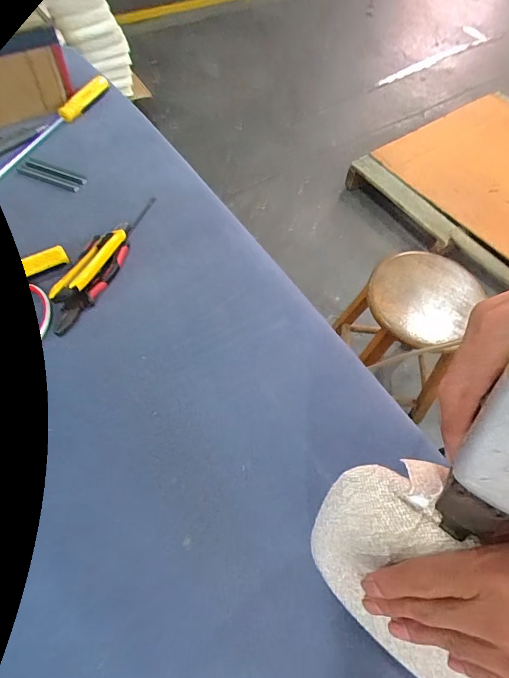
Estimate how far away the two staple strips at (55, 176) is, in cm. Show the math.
Edge pixels: (20, 164), (83, 187)
Real size ≈ 10.4 cm
Size in pixels = √((83 - 20)² + (187 - 164)²) = 67 px
Focal length ≈ 400 px
Distance = focal length · real size / size in pixels = 400 · 10.4 / 67 = 62.1 cm
